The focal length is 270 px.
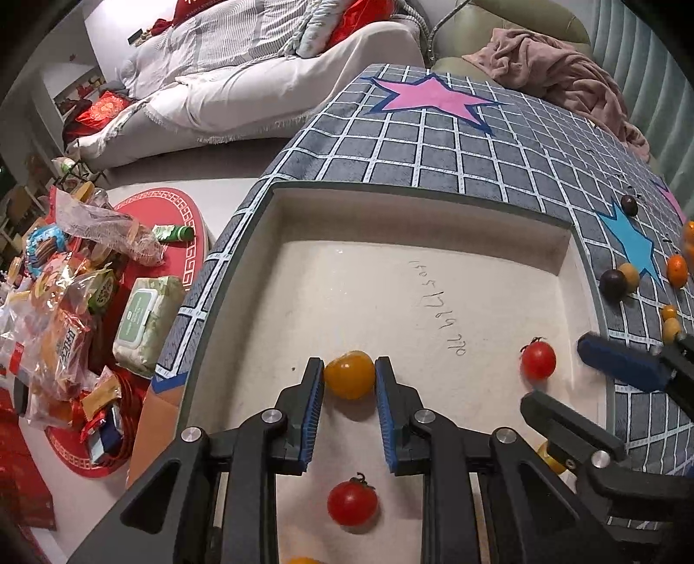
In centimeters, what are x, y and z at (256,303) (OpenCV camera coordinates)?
(-5.5, 0.4, 15.2)

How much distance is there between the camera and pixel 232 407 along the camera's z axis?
12.5cm

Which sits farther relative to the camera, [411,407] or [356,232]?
[356,232]

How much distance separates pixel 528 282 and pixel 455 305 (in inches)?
2.35

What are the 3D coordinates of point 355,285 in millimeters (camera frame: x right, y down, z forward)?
(3, -6, 154)

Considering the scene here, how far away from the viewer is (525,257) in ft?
0.506

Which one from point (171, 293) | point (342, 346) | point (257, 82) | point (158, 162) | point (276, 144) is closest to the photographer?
point (342, 346)

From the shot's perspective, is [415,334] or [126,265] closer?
[415,334]

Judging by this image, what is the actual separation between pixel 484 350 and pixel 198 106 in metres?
1.320

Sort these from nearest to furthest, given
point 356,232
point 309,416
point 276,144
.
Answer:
point 309,416
point 356,232
point 276,144

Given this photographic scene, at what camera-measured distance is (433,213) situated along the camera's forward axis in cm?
15.5

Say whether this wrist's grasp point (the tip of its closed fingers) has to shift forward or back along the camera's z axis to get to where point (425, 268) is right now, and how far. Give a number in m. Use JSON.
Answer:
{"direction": "forward", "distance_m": 0.026}

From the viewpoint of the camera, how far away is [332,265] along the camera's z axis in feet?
0.531

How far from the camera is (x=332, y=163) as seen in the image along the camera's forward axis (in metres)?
0.216

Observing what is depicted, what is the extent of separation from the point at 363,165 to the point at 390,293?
127 mm

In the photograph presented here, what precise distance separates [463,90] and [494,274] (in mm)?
371

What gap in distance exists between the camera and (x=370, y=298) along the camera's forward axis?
0.491ft

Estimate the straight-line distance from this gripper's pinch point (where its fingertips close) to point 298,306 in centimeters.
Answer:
4.6

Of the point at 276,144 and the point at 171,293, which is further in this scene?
the point at 276,144

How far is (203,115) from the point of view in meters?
0.842

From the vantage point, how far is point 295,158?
0.214 metres

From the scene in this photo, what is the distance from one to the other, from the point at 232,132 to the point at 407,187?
1141 millimetres

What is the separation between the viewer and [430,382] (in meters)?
0.126

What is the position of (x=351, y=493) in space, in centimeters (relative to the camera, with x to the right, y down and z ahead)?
(0.1, 8.0, 8.8)

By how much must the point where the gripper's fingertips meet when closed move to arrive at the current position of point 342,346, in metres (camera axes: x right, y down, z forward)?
(-0.004, -0.009, 0.007)

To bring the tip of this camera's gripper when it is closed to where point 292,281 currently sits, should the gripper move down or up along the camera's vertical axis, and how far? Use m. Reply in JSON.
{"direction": "up", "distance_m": 0.044}

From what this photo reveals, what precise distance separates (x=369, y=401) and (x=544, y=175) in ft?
0.894
